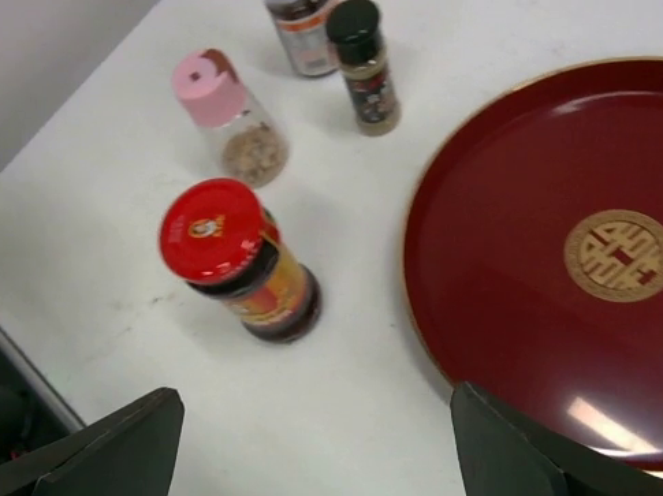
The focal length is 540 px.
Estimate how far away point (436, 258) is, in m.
0.406
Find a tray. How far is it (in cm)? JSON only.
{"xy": [587, 235], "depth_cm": 38.0}
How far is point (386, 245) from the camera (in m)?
0.425
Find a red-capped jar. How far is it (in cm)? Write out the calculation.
Position in the image: (223, 245)
Edges: (210, 297), (278, 229)
Span in pixels = √((278 - 210)² + (297 - 229)²) = 96 px
Actual span ≈ 5.6 cm
Distance from the camera = focal length × actual span / span in pixels = 540 × 5.6 / 96 = 31.5 cm
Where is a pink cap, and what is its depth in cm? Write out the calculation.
Position in the image: (208, 85)
Edges: (189, 55), (228, 121)
Span in pixels = √((228 - 189)² + (121 - 55)²) = 77 px
Actual span ≈ 5.6 cm
Distance from the camera = focal length × actual span / span in pixels = 540 × 5.6 / 77 = 39.3 cm
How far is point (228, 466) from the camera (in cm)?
40.1
